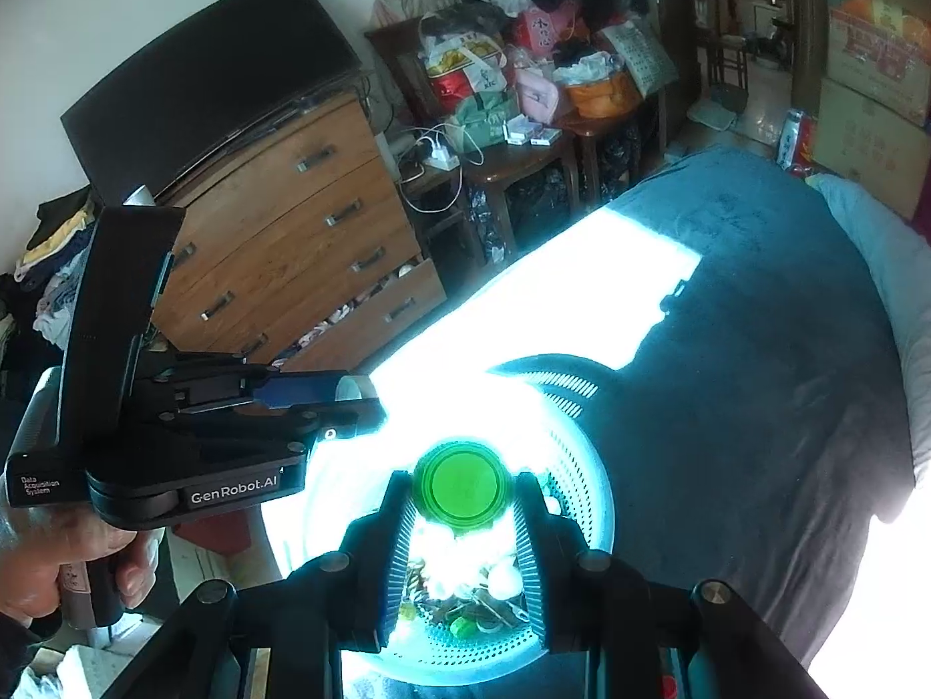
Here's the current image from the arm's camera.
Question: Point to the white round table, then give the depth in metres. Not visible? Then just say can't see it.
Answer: can't see it

